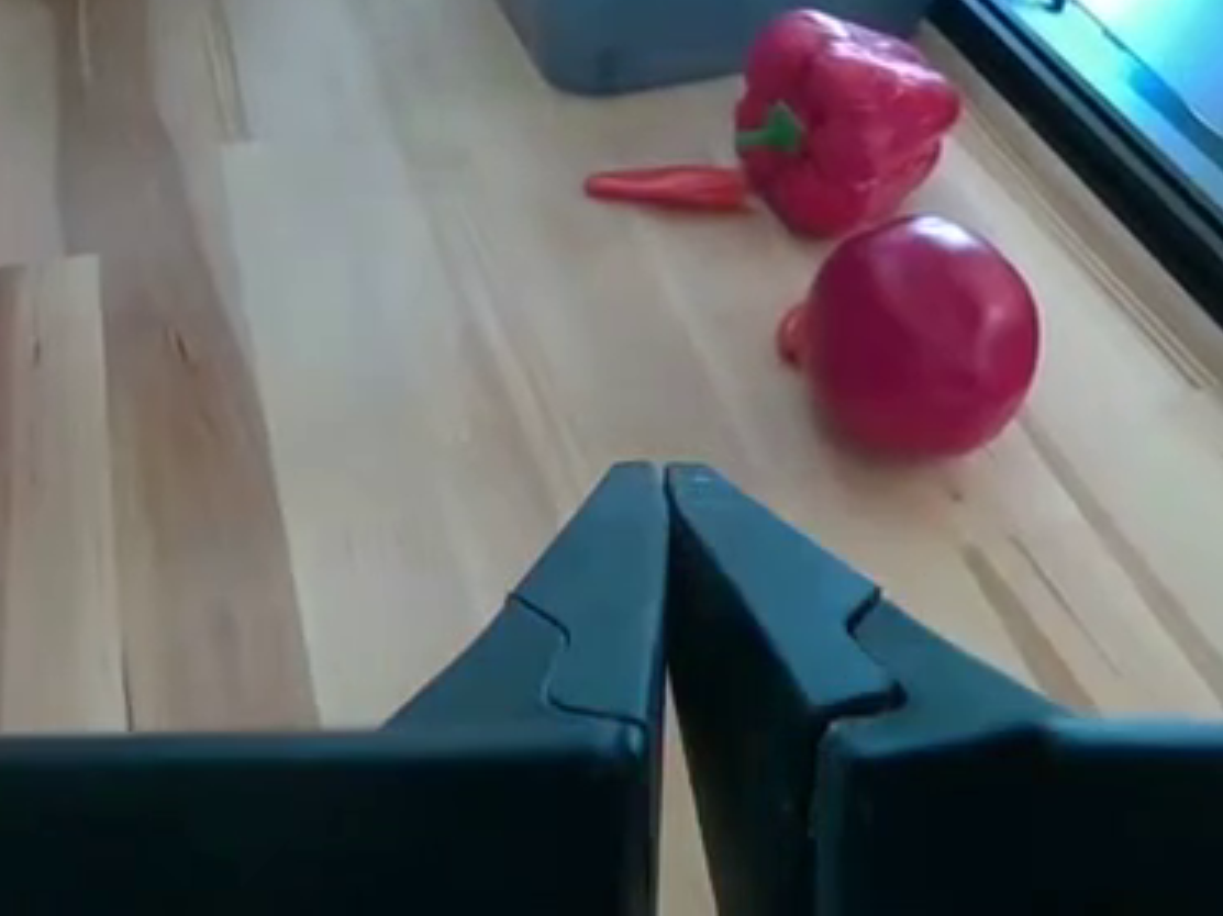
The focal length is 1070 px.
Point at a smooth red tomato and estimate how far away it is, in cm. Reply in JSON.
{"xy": [911, 337], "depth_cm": 29.0}
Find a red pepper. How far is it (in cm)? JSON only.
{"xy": [845, 113], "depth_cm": 35.0}
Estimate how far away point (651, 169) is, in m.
0.393
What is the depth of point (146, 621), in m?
0.269
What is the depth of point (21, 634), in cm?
26.4
